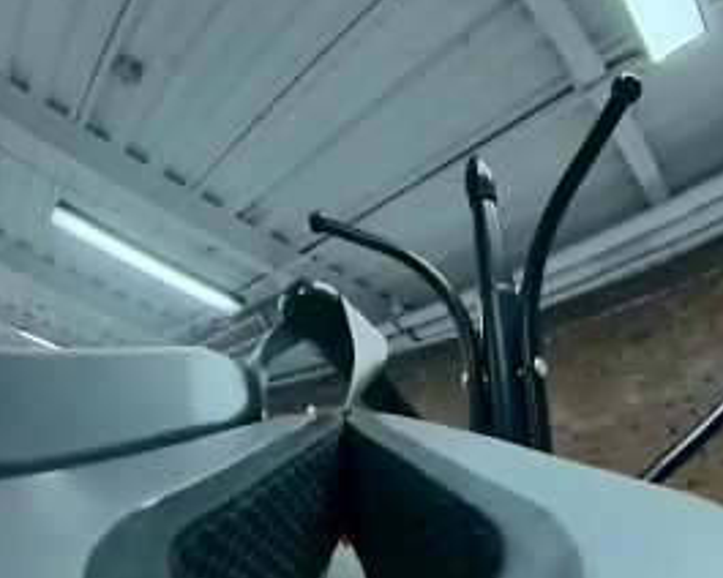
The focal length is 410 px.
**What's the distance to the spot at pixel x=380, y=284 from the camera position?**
~2.88 m

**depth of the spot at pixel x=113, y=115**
~1.69 m

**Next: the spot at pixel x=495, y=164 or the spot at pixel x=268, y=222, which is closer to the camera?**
The spot at pixel x=495, y=164

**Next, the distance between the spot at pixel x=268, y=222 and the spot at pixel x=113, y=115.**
~1.04 m

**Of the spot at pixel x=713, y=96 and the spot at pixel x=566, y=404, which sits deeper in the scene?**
The spot at pixel x=566, y=404

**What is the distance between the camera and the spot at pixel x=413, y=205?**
~2.13 m

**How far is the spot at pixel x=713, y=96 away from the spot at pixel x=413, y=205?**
~1.53 m

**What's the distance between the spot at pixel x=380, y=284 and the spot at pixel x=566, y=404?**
~1.41 m

